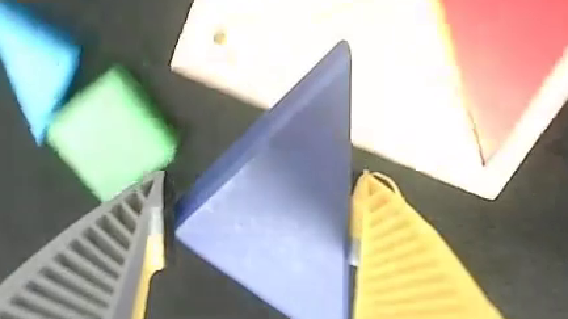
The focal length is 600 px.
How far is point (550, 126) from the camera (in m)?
0.198
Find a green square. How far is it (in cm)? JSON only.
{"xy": [109, 133], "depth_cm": 21.0}
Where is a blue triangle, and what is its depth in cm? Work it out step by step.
Position in the image: (38, 55)
Edges: (7, 73), (75, 45)
Size in pixels = √((75 − 7)² + (73 − 45)²) = 74 px
True size ≈ 2.6 cm
Distance = focal length × true size / size in pixels = 600 × 2.6 / 74 = 21.1 cm
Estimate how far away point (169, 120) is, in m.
0.214
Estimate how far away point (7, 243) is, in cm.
24.5
